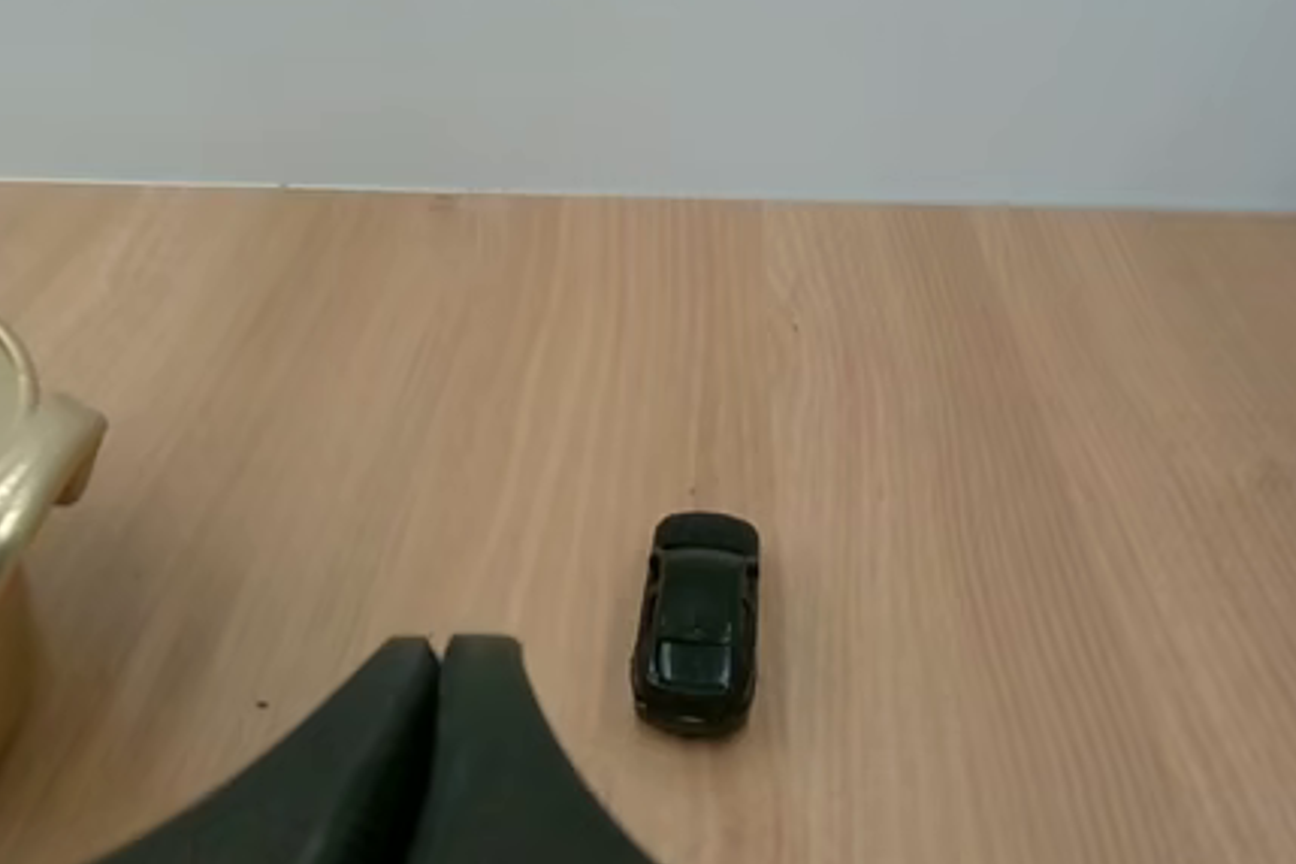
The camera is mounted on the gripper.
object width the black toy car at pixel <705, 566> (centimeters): 2.6
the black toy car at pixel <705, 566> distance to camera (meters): 0.278
